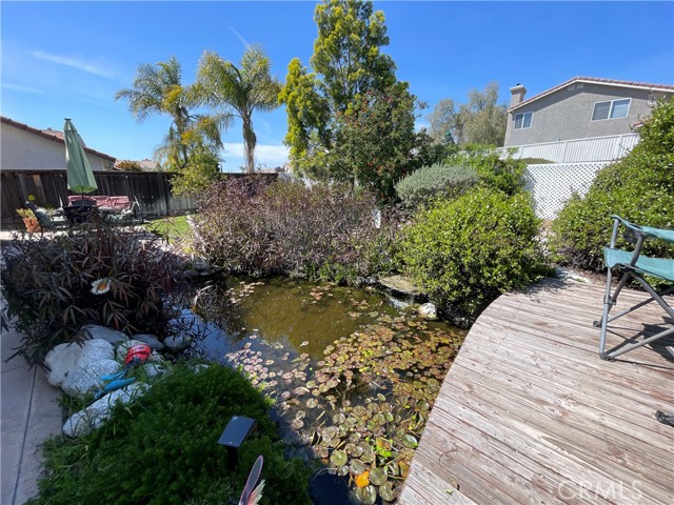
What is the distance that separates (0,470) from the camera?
1473mm

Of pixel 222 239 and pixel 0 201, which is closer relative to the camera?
pixel 222 239

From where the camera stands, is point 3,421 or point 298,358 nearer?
point 3,421

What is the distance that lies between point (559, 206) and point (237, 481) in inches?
362

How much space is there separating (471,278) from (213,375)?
9.51 ft

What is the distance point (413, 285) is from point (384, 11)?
31.3 ft

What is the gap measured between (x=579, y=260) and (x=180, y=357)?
5317mm

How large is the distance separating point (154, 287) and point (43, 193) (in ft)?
33.8

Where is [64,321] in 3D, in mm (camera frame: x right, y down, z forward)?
(-2150, 545, 2172)

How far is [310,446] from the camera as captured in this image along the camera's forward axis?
1.99 metres

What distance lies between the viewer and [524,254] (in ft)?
10.8

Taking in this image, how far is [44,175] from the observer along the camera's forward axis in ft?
29.3

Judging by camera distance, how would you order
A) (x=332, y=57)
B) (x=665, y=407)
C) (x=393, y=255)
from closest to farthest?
(x=665, y=407)
(x=393, y=255)
(x=332, y=57)

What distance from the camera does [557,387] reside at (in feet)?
6.15

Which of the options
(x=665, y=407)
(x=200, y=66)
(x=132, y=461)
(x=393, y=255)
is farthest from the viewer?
(x=200, y=66)

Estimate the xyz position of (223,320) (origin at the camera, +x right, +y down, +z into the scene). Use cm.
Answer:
(-156, 94, 380)

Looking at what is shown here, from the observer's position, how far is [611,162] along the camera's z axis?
5.66 meters

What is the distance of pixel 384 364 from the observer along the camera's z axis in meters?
2.84

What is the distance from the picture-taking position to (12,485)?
141 centimetres

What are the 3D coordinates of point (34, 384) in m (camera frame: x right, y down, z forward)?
(-2.36, 1.03, 2.14)

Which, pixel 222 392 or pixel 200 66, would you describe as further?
pixel 200 66

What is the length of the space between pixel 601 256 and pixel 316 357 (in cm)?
398

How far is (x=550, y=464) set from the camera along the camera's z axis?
1407mm
